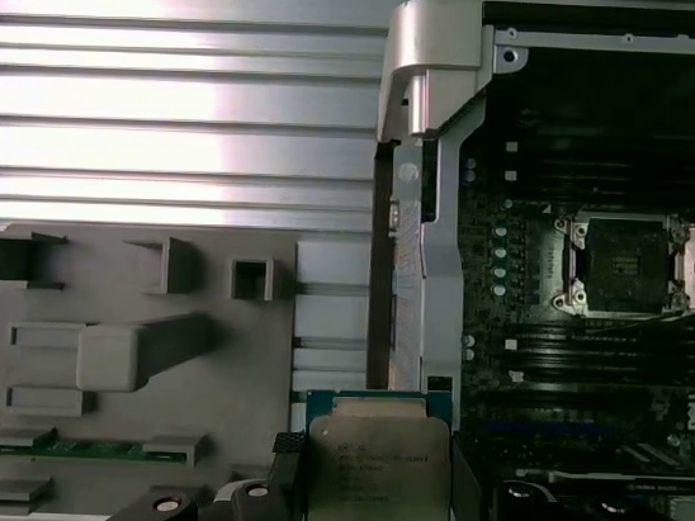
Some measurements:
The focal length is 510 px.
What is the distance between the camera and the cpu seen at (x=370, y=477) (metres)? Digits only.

0.150

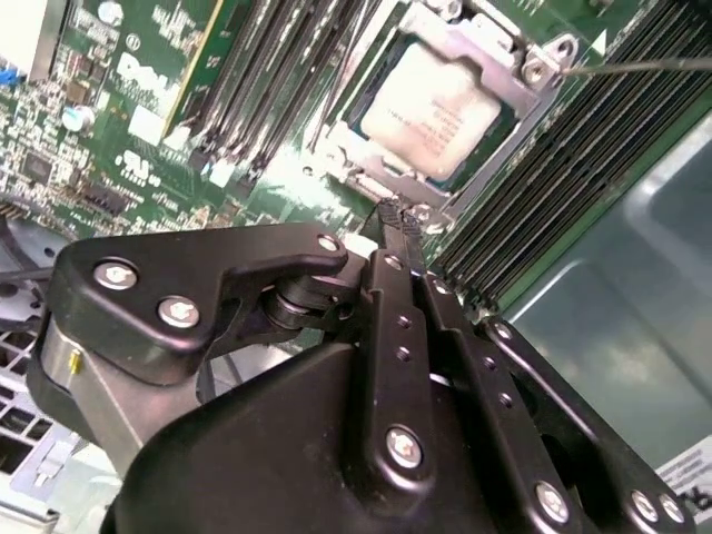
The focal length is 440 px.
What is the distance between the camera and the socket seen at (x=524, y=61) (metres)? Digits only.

0.164

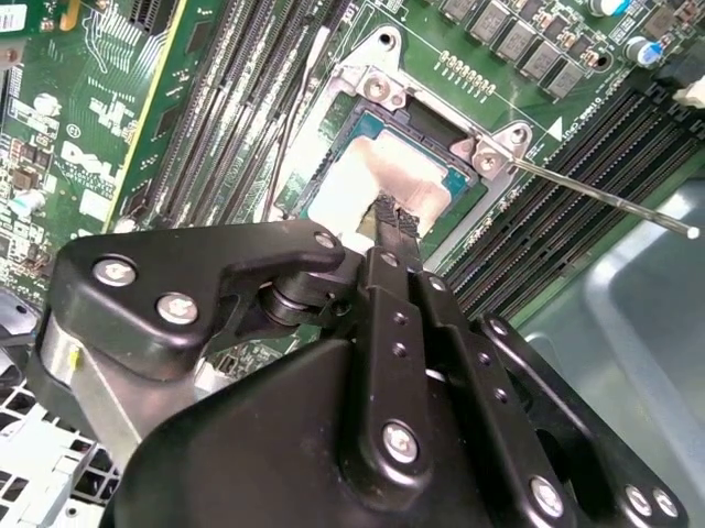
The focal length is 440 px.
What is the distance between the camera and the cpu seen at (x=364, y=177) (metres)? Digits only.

0.158

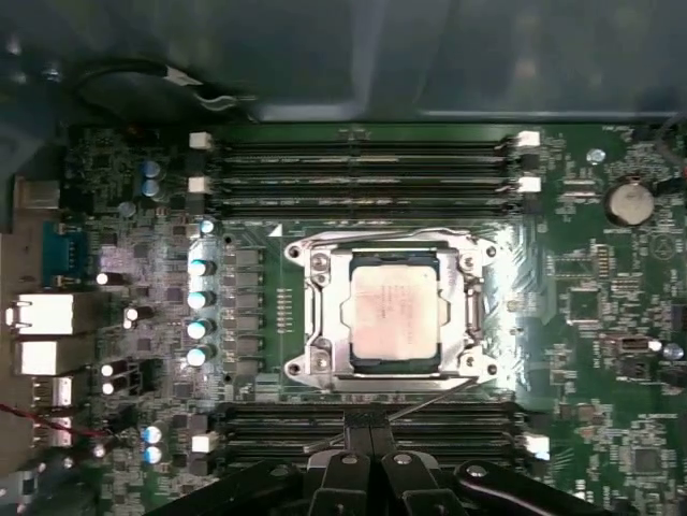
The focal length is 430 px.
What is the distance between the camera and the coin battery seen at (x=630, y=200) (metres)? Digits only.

0.199

